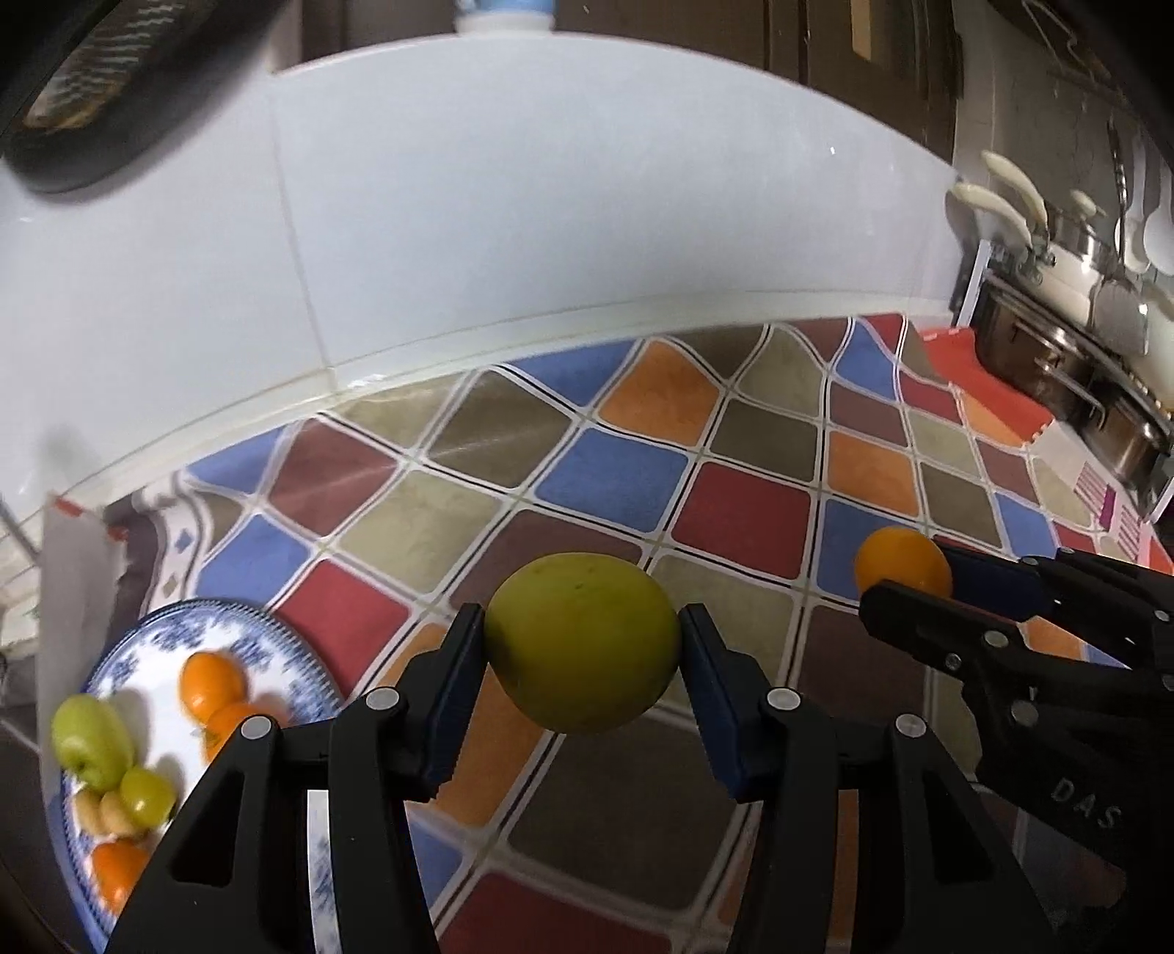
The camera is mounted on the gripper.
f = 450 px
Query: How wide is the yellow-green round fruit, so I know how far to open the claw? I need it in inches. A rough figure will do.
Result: 2 in
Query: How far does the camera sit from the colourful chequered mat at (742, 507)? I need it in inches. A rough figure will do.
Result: 9 in
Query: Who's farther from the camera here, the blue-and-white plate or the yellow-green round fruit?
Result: the blue-and-white plate
